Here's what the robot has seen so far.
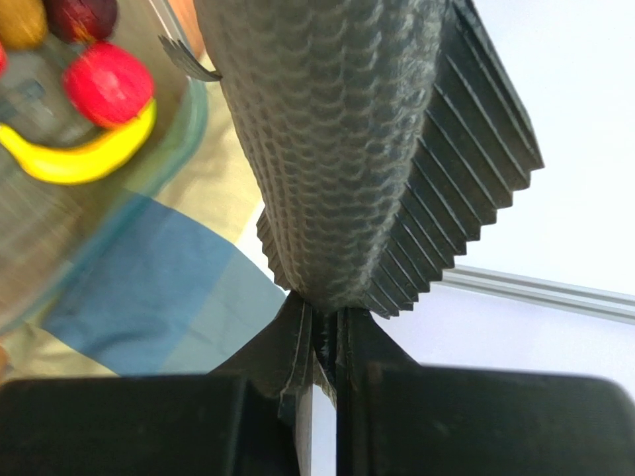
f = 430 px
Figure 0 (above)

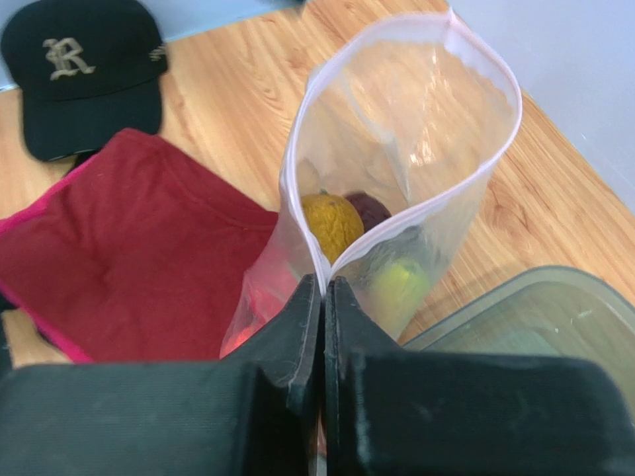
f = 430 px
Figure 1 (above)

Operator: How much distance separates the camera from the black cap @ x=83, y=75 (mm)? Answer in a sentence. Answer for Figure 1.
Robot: Relative to the camera, the black cap @ x=83, y=75 sits at a depth of 510 mm.
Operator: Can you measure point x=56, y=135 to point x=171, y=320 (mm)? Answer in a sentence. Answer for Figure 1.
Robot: Between point x=56, y=135 and point x=171, y=320, the distance is 277 mm.
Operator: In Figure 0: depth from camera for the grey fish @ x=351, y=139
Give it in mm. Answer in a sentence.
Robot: The z-distance from the camera to the grey fish @ x=351, y=139 is 82 mm.
